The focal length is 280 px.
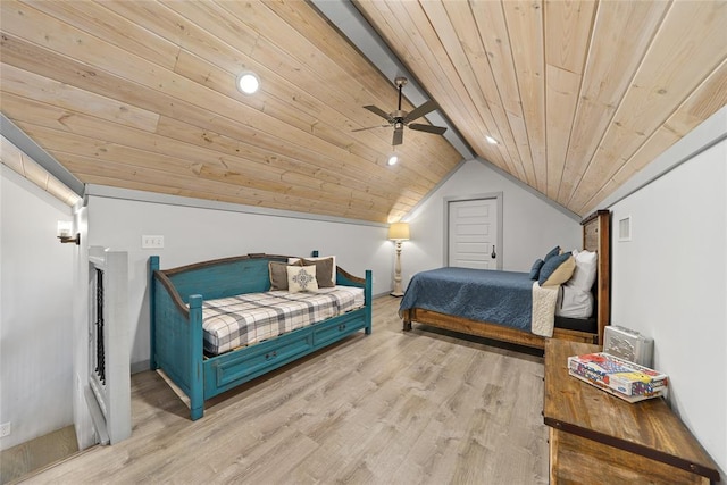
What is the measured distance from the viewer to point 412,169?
4.49 meters

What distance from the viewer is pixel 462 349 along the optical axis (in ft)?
10.1

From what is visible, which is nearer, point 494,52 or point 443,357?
point 494,52

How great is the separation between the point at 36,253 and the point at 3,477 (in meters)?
1.91

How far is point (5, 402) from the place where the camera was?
2.63 meters

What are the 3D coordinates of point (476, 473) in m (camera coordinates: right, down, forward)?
(0.58, 1.19, 1.45)

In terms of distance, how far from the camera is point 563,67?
1.17 m

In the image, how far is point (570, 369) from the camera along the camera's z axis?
132 centimetres

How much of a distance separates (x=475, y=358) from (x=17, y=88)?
382cm

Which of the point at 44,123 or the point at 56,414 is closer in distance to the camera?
the point at 44,123

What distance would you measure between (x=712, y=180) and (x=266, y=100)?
246 cm

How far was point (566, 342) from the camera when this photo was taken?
177 cm

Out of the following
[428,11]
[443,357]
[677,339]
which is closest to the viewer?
[677,339]

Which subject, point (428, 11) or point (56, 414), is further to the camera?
point (56, 414)

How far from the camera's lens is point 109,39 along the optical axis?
4.84 feet

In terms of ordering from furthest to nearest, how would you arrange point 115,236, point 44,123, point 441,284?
point 441,284 > point 115,236 > point 44,123

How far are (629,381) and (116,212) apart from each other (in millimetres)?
3460

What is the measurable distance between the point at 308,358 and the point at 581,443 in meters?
2.24

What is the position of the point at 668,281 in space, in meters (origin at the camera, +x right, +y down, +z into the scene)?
(1.26, 0.16, 1.16)

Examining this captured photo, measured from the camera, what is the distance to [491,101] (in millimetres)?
2014

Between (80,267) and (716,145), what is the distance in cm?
411

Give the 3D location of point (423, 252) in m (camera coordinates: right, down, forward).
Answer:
(1.25, 0.21, 5.90)

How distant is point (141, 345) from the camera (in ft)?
8.23
